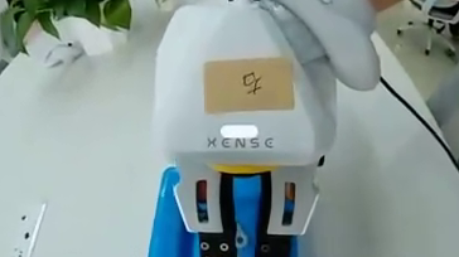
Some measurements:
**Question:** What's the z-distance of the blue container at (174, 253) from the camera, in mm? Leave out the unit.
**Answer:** 241

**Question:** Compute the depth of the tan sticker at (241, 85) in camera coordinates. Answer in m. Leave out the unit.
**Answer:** 0.07

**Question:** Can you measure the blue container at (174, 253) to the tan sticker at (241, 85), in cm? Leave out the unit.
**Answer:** 21

